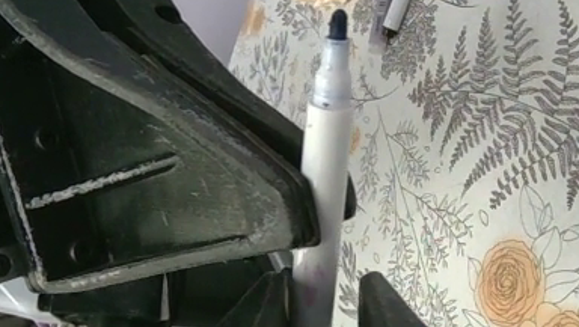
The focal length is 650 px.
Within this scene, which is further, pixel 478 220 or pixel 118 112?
pixel 478 220

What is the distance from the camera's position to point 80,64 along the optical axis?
14.8 centimetres

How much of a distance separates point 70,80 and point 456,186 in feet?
0.698

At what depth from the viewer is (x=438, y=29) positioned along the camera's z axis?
0.364 m

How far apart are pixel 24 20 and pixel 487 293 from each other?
0.729 ft

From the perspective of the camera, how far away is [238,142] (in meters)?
0.134

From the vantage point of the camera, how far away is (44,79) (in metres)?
0.172

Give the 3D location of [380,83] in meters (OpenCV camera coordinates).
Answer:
(0.057, -0.049, 0.409)

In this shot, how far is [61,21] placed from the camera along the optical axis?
158 millimetres

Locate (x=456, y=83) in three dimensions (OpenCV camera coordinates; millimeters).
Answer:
(88, -42, 341)

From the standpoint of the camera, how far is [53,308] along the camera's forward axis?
416 millimetres

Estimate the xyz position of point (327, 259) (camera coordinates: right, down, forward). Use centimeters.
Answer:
(0.8, 2.0, 13.2)

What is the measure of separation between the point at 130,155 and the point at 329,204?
0.176 ft

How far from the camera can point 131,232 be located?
0.531ft

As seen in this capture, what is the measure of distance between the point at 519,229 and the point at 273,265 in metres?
0.251

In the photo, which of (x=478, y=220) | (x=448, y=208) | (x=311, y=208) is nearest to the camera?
(x=311, y=208)

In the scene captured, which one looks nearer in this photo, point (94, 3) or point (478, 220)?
point (94, 3)

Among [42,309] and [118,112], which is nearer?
[118,112]

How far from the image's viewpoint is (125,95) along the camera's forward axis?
5.69 inches

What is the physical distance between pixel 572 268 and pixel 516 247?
0.107 ft

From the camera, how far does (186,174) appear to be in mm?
143

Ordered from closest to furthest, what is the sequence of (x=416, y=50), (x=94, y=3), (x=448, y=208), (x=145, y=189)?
(x=145, y=189)
(x=94, y=3)
(x=448, y=208)
(x=416, y=50)

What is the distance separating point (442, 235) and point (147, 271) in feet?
0.677
